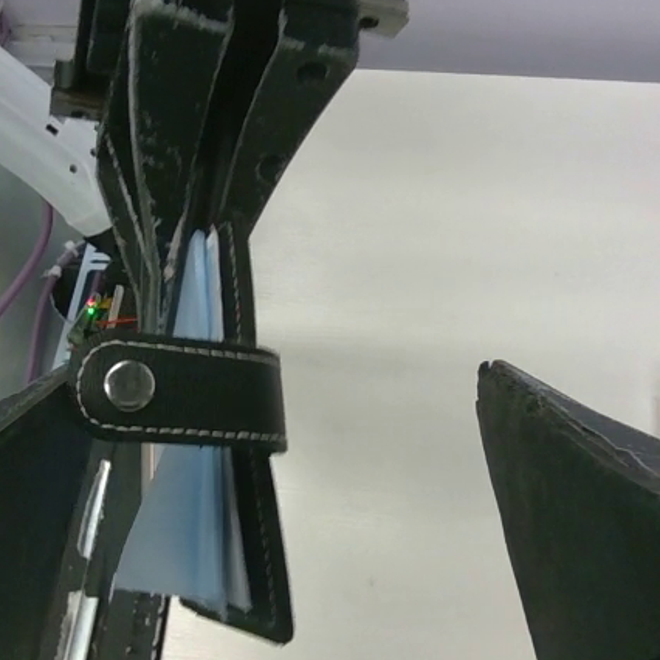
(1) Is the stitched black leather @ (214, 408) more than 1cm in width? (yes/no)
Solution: yes
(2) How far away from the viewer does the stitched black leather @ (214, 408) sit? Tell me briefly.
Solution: Roughly 13.5cm from the viewpoint.
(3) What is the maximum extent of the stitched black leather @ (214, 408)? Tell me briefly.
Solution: Around 4.3cm long.
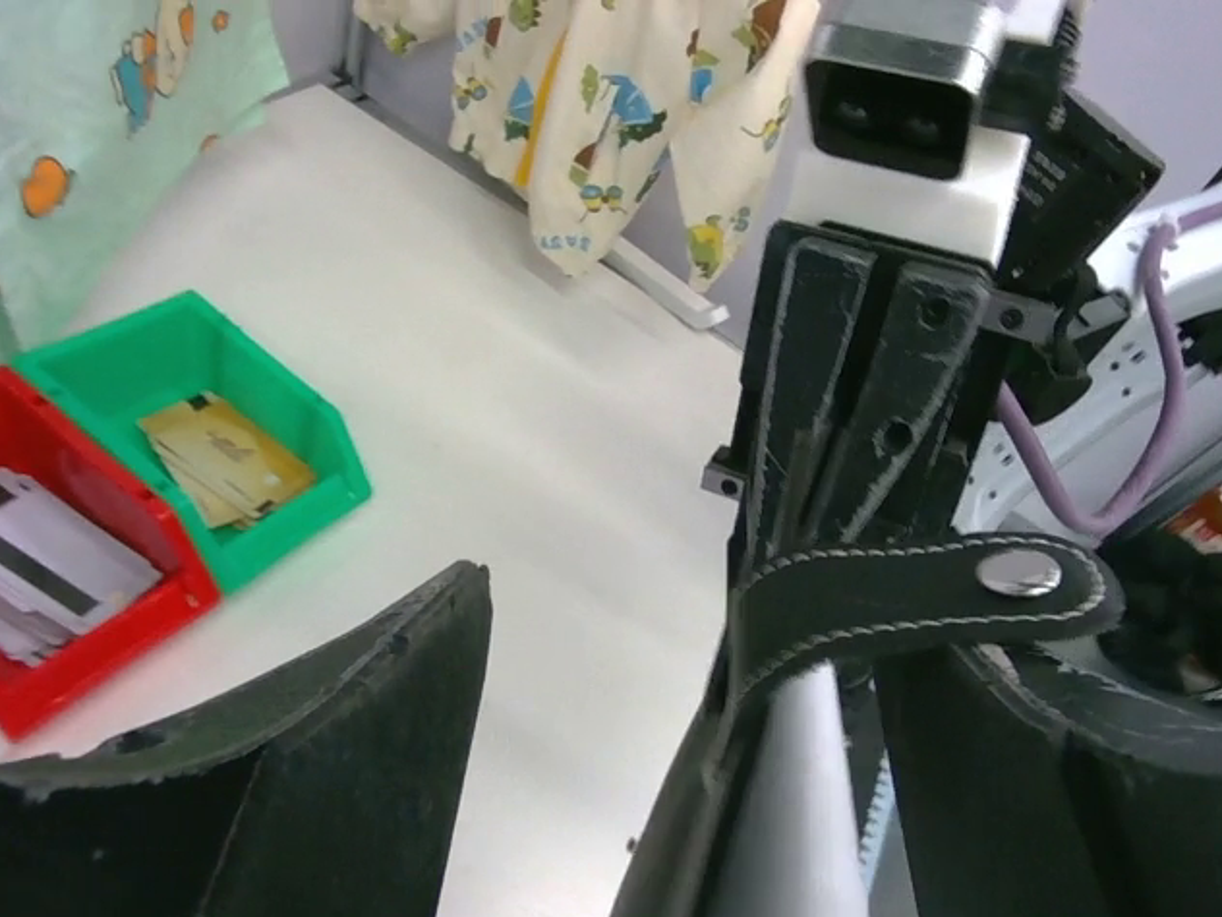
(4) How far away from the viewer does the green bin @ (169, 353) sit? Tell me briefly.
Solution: Roughly 56.4cm from the viewpoint.
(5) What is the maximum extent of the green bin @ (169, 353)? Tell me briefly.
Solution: Around 18.1cm long.
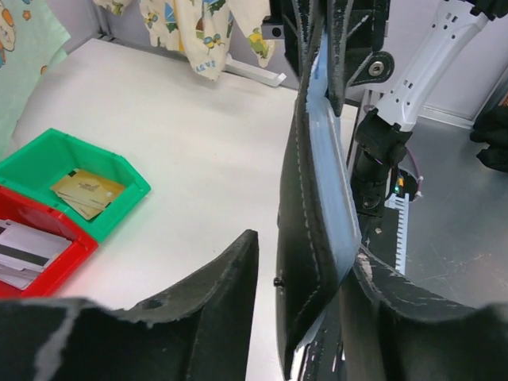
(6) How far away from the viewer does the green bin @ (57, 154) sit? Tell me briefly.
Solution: Roughly 55.7cm from the viewpoint.
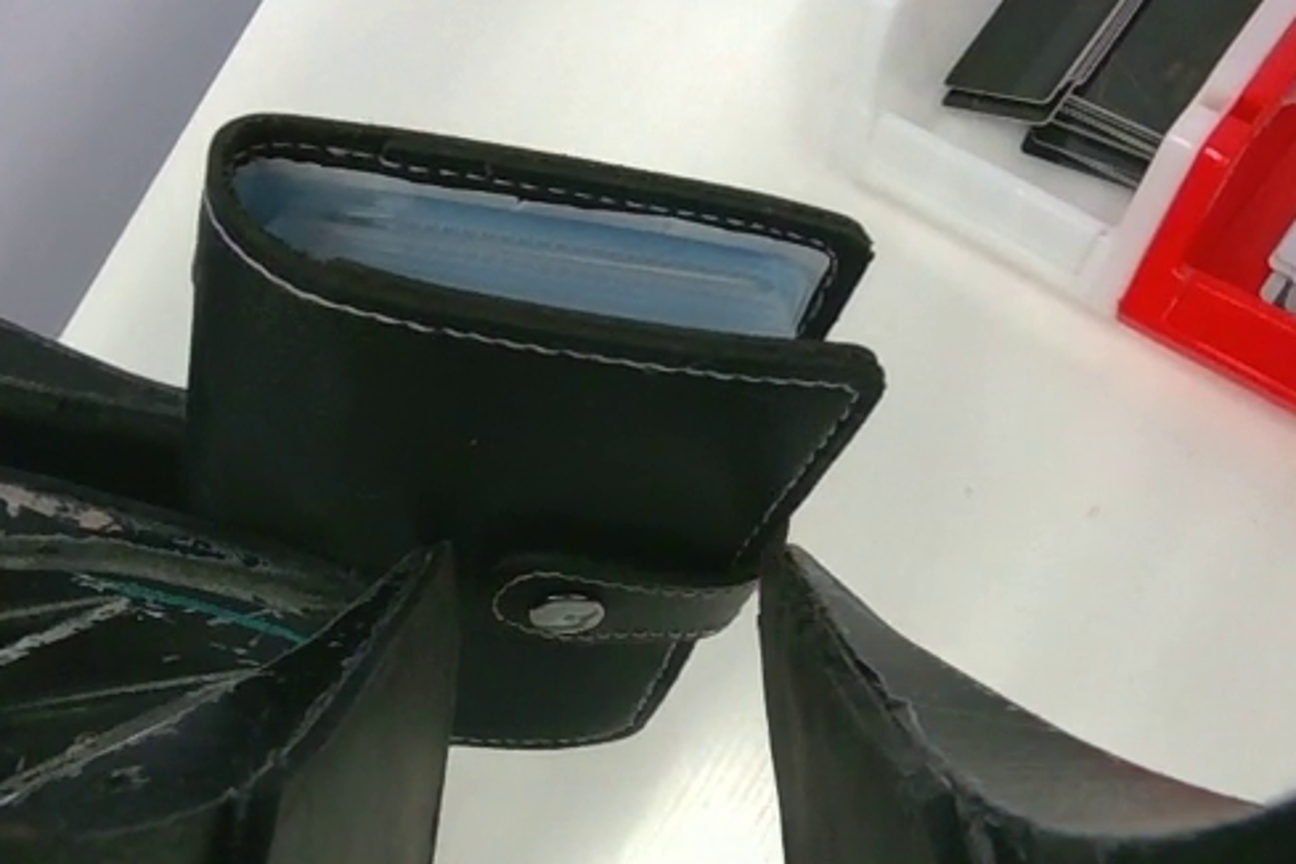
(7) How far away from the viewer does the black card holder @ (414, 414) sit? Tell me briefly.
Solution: Roughly 12.3cm from the viewpoint.
